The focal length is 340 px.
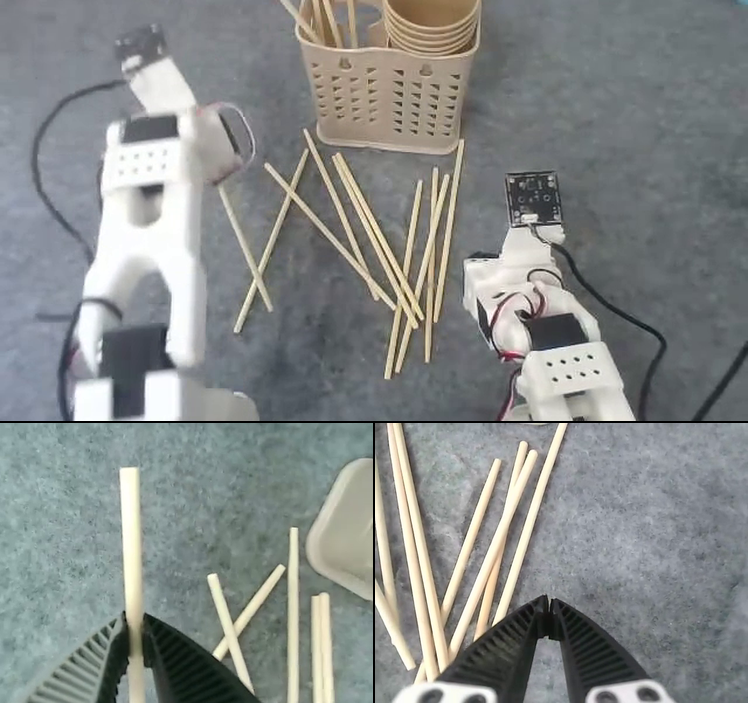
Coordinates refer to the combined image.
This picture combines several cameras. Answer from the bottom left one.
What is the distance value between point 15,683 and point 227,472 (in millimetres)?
161

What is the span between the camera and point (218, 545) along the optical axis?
0.644 feet

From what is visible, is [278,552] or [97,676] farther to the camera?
[278,552]

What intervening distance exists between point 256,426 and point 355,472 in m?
0.062

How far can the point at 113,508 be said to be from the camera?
0.605 ft

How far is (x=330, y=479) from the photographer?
21.0 centimetres

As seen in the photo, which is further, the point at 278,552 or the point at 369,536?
the point at 278,552

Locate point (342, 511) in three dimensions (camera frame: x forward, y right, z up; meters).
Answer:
(0.192, 0.084, 0.027)

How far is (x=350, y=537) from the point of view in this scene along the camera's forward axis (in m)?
0.174

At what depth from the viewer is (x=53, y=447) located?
178mm

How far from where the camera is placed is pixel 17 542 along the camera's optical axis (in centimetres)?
17.5

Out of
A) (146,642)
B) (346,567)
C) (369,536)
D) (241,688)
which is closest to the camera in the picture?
(241,688)

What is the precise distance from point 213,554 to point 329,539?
63mm

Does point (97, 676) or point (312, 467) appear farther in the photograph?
point (312, 467)

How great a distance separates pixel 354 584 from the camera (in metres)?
0.202

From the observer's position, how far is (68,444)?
179 millimetres

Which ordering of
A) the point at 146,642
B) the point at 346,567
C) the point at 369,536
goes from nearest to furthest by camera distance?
the point at 146,642, the point at 369,536, the point at 346,567

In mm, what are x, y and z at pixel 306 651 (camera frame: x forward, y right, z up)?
(207, 71, -53)

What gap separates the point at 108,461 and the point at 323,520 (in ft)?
0.408

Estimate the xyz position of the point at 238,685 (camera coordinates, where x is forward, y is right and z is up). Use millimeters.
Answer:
(92, 14, -33)

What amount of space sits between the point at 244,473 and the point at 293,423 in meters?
0.041

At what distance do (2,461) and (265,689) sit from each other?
190mm

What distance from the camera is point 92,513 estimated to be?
18.2 centimetres
